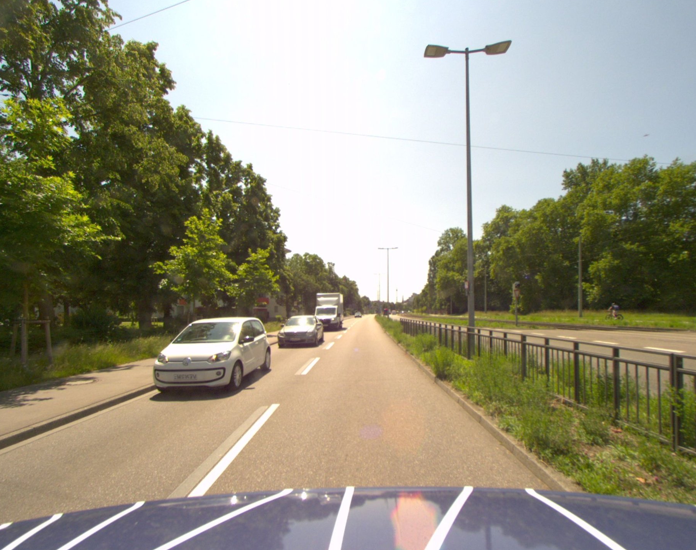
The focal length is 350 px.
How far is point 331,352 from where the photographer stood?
13933 mm

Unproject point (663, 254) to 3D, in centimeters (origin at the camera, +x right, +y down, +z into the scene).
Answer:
(4183, -248, 4673)

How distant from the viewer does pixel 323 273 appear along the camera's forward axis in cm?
6692

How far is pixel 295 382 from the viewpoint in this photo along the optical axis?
8.23 meters

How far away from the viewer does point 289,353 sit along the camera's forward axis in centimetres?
1395

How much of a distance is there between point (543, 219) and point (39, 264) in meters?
70.5

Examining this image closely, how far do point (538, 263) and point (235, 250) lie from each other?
50755 mm

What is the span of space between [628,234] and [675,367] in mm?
65416

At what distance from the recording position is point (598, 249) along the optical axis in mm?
52579

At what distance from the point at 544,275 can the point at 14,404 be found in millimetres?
64503

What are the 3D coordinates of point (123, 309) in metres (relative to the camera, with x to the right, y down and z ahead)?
(-18.86, 2.98, 29.31)

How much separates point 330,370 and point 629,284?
2302 inches

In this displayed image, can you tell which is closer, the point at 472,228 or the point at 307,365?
the point at 472,228

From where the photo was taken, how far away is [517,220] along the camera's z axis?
2766 inches

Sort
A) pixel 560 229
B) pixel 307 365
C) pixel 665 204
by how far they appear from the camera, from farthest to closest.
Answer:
pixel 560 229
pixel 665 204
pixel 307 365

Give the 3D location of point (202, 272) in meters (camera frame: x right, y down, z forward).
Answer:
(-6.69, -0.04, 16.22)

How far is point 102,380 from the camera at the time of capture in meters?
8.26

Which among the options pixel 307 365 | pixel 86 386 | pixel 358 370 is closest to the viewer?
pixel 86 386

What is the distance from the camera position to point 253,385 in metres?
7.94

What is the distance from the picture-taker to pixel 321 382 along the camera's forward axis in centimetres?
814

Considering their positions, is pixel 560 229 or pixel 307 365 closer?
pixel 307 365

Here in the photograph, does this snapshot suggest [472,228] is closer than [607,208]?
Yes

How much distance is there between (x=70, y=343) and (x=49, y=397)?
27.5ft
